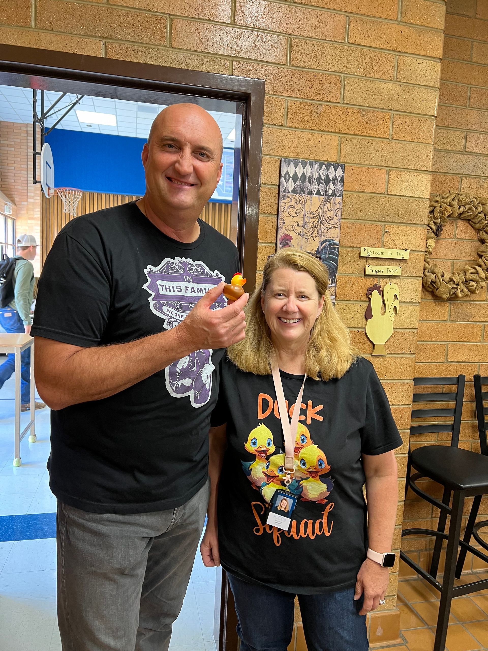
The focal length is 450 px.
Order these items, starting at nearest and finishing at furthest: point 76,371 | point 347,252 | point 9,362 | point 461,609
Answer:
point 76,371
point 347,252
point 461,609
point 9,362

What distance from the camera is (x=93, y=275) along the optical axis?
1104 mm

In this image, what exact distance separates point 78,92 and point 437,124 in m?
1.83

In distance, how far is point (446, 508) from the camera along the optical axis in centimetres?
219

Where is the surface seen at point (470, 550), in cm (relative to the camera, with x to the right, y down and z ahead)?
(117, 116, 231)

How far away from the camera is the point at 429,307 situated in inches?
98.9

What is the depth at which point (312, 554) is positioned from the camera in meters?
1.25

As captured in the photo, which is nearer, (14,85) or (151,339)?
(151,339)

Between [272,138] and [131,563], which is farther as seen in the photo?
[272,138]

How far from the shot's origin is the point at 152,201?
125 centimetres

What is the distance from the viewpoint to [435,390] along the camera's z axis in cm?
257

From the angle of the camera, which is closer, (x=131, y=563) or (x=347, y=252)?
(x=131, y=563)

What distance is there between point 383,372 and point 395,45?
4.49 feet

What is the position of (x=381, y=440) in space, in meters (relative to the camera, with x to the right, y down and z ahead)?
(0.41, 0.34, 1.33)

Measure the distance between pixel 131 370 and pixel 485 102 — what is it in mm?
2525

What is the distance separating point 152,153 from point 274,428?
2.72ft

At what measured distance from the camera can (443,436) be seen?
8.55 feet

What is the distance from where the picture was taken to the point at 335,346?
4.44 feet

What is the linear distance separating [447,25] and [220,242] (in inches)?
78.0

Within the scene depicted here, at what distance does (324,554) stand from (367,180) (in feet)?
4.71

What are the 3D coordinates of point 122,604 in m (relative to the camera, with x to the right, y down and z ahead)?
(-0.33, 0.76, 1.23)

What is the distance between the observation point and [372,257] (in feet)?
6.38

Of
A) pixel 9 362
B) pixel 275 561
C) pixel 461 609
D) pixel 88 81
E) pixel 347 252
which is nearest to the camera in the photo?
pixel 275 561
